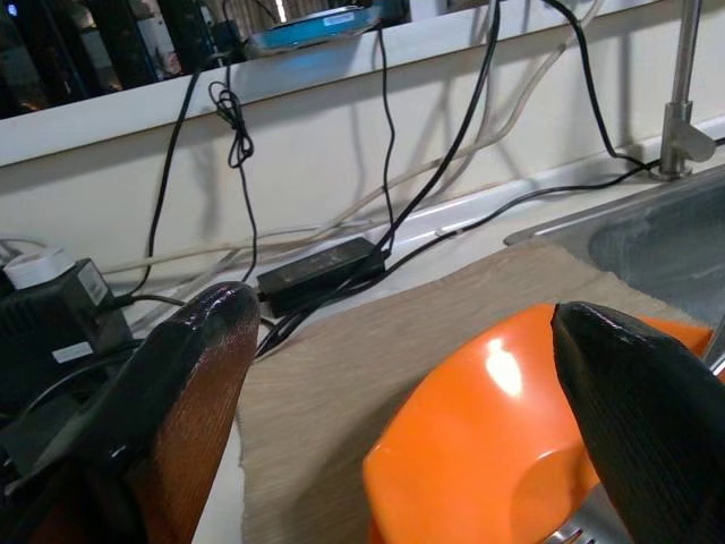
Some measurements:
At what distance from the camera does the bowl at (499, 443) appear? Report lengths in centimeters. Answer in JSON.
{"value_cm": 23.9}
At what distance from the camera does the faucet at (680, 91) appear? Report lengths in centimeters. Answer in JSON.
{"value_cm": 53.8}
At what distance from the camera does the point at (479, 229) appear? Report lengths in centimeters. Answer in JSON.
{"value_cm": 55.7}
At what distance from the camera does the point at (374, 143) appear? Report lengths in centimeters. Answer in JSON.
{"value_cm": 51.2}
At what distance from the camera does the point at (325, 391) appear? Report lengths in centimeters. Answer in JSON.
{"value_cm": 34.9}
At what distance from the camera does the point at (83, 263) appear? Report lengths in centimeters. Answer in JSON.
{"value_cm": 42.5}
